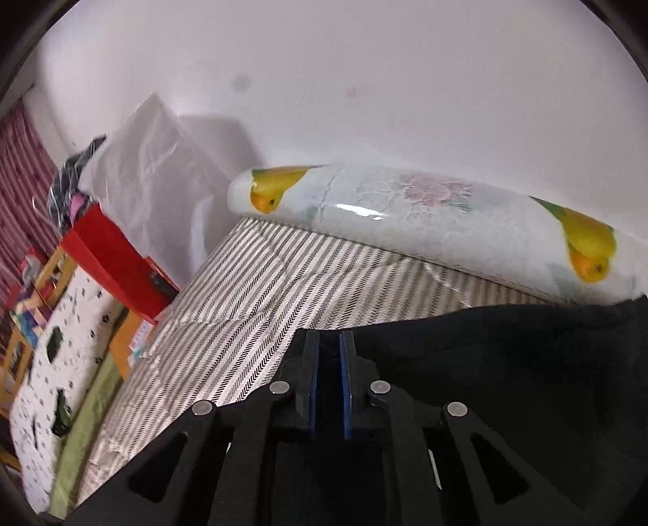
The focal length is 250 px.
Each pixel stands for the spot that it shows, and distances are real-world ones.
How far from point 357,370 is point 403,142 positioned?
0.410 feet

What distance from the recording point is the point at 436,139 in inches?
4.61

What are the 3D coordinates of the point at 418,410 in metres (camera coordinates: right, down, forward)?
(0.027, 0.042, 0.066)

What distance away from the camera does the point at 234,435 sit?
0.055 metres

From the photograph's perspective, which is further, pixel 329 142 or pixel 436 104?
pixel 329 142

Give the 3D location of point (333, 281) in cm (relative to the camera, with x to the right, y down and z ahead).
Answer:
(0.2, 0.4, 16.2)

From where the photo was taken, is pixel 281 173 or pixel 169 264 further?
pixel 169 264

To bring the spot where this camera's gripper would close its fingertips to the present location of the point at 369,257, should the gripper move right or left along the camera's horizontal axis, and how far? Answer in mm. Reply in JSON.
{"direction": "right", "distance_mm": 25}

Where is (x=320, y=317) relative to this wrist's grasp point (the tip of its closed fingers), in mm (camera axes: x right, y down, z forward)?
(-7, -11, 20)

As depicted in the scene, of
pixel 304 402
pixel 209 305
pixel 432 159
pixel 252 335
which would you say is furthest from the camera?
pixel 209 305

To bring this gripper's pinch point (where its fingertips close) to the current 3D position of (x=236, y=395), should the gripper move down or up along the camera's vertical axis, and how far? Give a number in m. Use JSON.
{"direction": "down", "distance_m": 0.035}

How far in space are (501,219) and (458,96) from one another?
0.228 feet

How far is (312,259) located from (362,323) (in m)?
0.061

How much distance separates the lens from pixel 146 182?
179 millimetres

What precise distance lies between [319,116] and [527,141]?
126 mm

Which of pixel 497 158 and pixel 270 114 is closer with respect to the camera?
pixel 497 158

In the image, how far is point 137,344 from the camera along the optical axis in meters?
0.391

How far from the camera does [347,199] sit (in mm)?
150

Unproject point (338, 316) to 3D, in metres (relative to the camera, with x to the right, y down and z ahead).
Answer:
(0.005, 0.024, 0.147)

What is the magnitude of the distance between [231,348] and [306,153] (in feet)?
0.481

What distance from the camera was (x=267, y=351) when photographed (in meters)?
0.144

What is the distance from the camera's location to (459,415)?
60 millimetres

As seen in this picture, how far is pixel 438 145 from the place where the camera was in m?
0.119

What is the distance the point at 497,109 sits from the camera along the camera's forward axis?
3.30 inches

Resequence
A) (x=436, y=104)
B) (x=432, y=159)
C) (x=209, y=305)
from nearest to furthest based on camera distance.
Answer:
(x=436, y=104) → (x=432, y=159) → (x=209, y=305)

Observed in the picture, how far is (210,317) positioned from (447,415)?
0.165 metres

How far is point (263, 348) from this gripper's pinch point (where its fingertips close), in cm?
4.6
